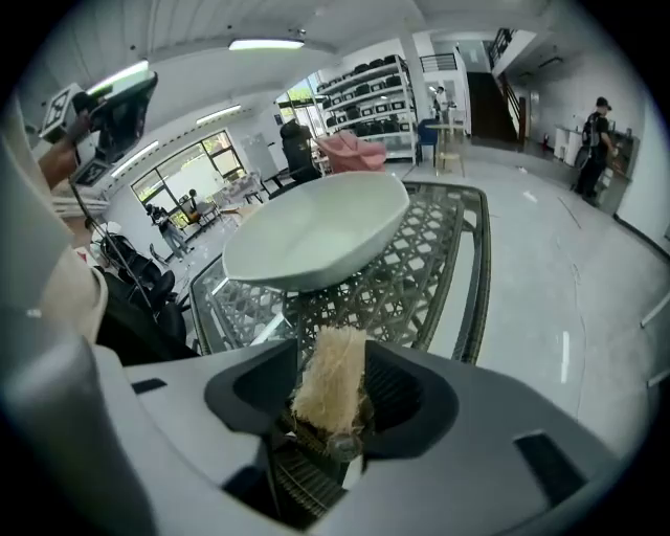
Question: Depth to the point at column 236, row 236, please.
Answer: 27cm

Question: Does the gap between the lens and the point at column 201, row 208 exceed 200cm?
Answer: Yes

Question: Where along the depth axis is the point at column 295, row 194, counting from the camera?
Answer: 36cm

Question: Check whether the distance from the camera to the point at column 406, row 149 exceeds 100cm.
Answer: Yes

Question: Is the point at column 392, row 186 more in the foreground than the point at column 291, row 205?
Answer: Yes

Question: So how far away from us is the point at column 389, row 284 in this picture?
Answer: 22cm

